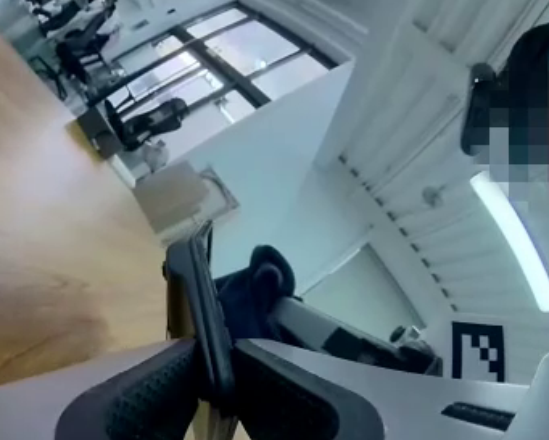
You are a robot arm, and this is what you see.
In terms of depth, which comes first from the camera: point 280,102 or point 169,192?
Point 169,192.

In terms of depth, which comes first from the camera: point 174,89 or point 345,215?
Point 345,215.

In terms of depth, which comes first from the camera: point 319,178 or point 156,208?
Point 156,208.

Not the pixel distance, the real one: how far is point 280,102 from point 345,215 (centimetres)?
186cm.

What is the Euclidean distance between point 169,192 and point 174,89 (centimetres)?
232cm.

How far back from the lens is point 260,220 (centimetres)?
298cm.

For the log: distance between point 319,178 and point 156,208 (centimetres)?
208cm.

